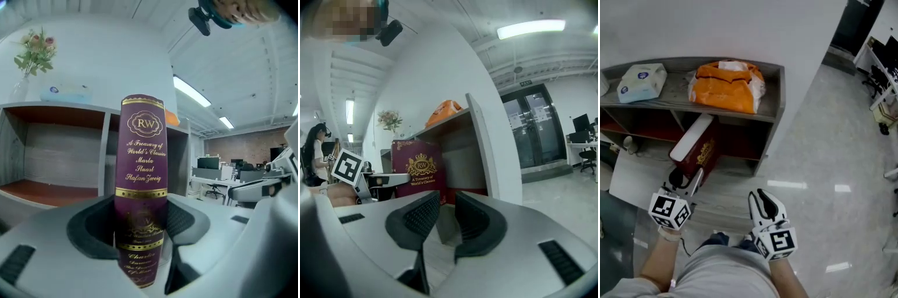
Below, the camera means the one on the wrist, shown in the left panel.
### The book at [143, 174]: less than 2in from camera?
Nope.

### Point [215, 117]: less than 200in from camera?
Yep.

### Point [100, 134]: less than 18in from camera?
Yep.

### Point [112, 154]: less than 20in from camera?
Yep.

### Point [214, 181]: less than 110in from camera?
Yep.

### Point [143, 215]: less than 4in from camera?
Yep.

